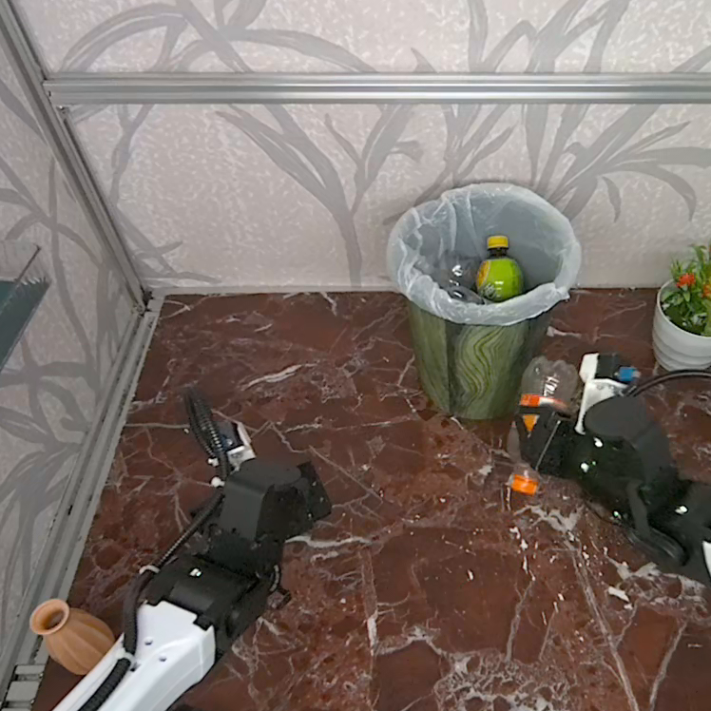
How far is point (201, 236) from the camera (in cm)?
117.8
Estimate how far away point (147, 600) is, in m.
0.57
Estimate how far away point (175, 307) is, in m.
1.22
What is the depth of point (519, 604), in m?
0.89
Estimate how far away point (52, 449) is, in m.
1.02
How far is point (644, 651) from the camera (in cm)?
84.9
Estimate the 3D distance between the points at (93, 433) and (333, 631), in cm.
52.7
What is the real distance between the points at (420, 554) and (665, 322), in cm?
49.1
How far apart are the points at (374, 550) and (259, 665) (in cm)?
19.4
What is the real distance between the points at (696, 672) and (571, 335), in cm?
54.0
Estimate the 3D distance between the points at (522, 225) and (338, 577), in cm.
53.5
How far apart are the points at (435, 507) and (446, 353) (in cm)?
21.6
